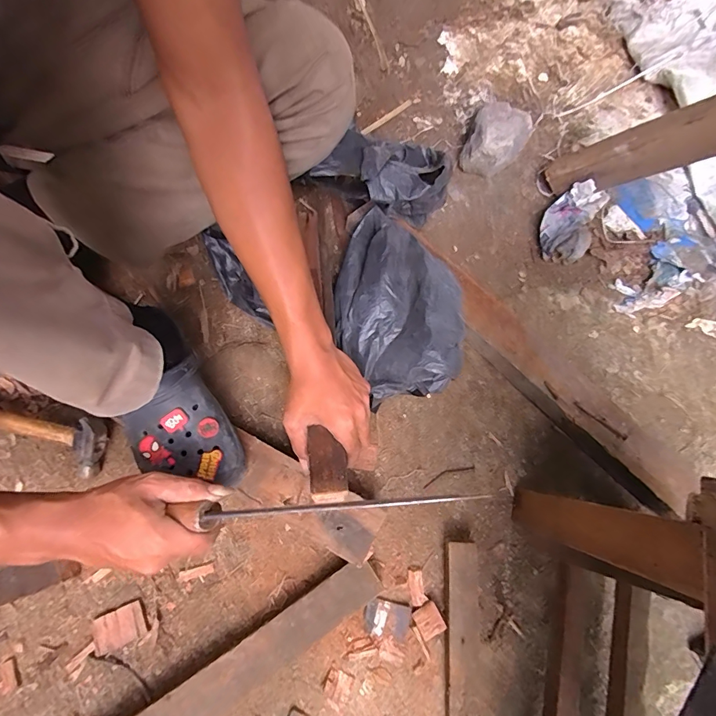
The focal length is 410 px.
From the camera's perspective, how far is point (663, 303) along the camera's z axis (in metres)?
0.590

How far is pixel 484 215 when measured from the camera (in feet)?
2.101

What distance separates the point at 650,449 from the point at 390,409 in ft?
1.051

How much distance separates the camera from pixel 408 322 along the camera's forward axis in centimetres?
50.7

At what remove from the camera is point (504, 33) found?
76.4 cm

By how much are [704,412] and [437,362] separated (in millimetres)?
396

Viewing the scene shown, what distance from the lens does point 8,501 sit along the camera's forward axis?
30.7 centimetres

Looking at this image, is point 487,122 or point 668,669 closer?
point 668,669

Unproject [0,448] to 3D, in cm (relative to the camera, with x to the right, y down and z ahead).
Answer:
(-46.0, 11.6, 52.4)

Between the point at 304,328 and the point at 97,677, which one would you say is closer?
the point at 304,328

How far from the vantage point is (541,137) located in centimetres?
68.8

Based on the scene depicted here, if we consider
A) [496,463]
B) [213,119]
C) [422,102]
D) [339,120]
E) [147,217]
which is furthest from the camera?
[422,102]

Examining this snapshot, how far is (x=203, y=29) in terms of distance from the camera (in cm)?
26.0

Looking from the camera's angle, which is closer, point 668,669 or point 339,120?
point 339,120

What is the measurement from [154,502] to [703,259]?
31.51 inches

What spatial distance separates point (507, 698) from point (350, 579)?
0.733ft

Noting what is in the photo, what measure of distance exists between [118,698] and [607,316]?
777 millimetres

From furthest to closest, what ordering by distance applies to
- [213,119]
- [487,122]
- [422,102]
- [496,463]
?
[422,102] → [487,122] → [496,463] → [213,119]

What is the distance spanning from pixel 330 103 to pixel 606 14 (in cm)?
75.9

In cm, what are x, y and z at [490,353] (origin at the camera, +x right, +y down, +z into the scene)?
(17.7, -0.6, 54.3)

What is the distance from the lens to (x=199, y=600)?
0.481 m

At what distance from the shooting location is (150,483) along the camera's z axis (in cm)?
35.3

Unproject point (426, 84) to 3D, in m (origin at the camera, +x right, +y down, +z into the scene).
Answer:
(0.122, -0.487, 0.724)
